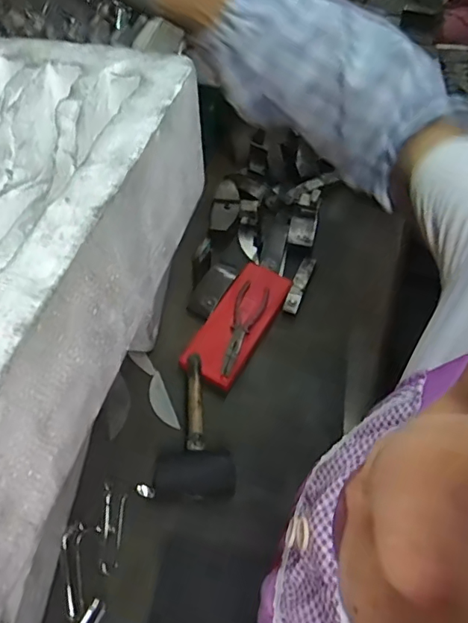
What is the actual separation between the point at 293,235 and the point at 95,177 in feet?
2.830

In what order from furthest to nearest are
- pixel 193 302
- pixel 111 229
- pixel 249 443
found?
pixel 193 302 > pixel 249 443 > pixel 111 229

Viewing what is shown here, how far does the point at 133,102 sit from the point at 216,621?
27.56 inches

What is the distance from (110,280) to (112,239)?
0.018 m

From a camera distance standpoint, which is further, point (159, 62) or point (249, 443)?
point (249, 443)

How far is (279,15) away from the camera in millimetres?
396

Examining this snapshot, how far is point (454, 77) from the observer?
177.9 cm

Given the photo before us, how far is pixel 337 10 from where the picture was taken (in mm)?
431

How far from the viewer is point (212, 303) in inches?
38.37

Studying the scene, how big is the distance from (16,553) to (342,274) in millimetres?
905

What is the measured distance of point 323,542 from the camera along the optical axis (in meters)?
0.288

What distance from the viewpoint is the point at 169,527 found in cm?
75.6

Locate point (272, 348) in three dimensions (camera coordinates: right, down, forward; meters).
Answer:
(0.069, 0.067, 0.934)

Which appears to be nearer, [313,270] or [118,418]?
[118,418]

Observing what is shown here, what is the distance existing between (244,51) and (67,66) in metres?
0.176

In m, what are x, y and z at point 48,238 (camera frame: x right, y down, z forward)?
(-0.070, -0.028, 0.195)

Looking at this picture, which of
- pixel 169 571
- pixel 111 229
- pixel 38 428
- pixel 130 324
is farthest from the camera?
pixel 169 571

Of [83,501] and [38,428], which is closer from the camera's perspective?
[38,428]

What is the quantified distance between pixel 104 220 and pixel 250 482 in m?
0.678

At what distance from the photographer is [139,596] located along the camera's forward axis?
28.02 inches

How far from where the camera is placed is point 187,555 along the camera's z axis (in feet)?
2.443

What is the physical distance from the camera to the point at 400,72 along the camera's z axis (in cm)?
41.9

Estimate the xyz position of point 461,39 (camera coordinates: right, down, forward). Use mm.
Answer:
(926, -1107, 2144)
